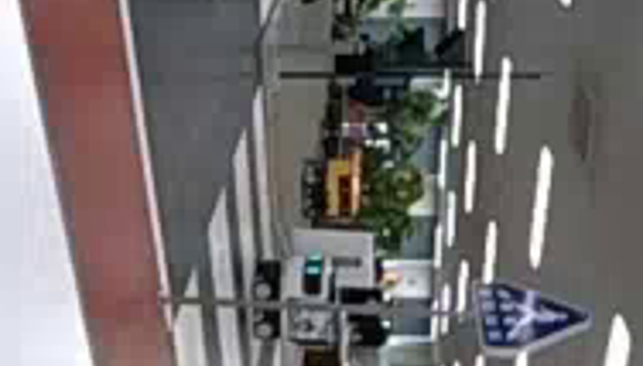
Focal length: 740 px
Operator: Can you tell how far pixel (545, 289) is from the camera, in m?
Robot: 7.326 meters
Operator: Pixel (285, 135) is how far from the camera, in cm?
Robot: 844.3 centimeters
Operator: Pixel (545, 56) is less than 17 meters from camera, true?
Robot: yep
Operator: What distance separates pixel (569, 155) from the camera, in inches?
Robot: 254.8 inches
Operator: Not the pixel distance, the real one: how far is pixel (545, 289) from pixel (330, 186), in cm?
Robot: 325.4 centimeters
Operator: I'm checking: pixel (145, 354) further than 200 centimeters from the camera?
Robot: yep
